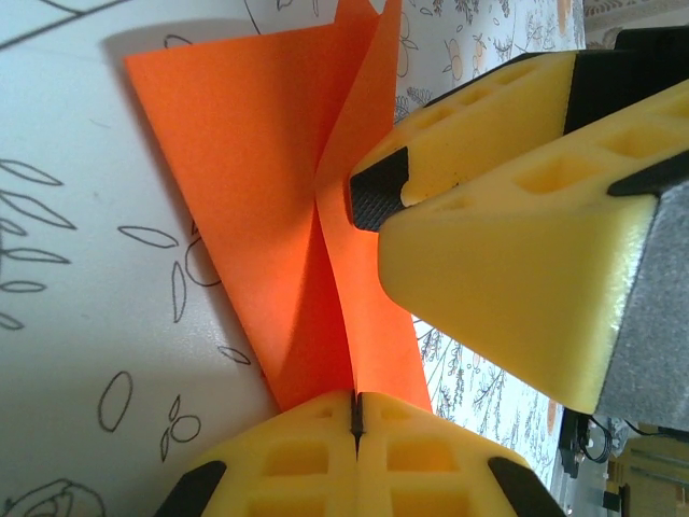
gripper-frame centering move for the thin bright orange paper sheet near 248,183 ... 2.0cm to the left, 5.1cm up.
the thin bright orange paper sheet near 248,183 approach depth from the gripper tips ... 0.6cm.
